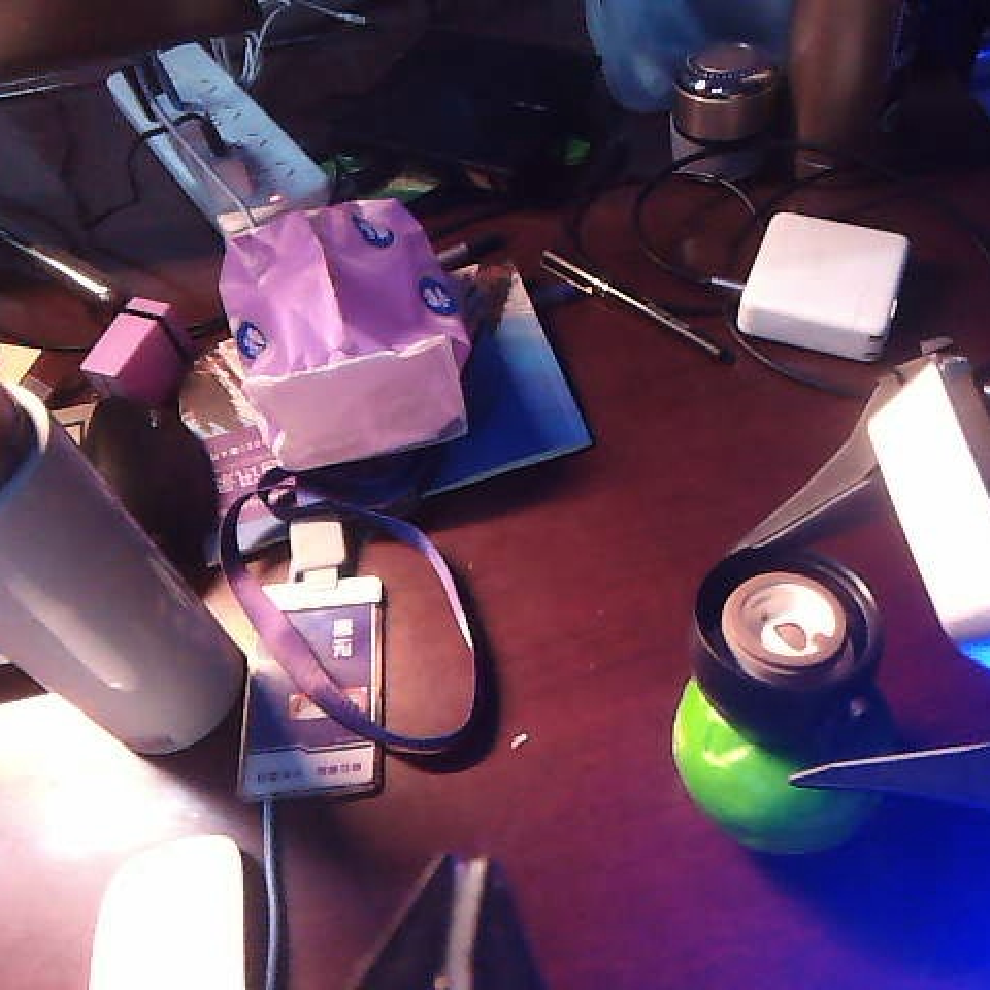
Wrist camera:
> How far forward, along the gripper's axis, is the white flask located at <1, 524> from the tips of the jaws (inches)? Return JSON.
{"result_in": 7.1}
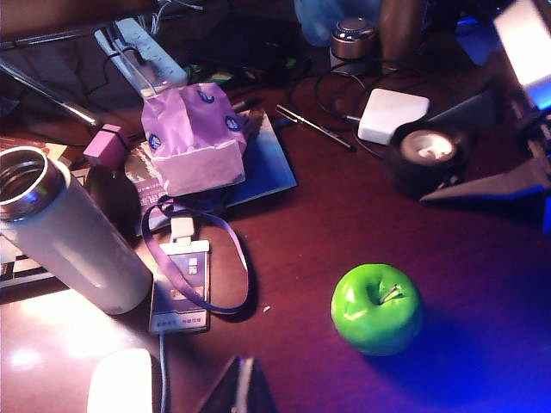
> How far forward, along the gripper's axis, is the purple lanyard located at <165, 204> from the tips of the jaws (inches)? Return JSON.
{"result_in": 14.0}
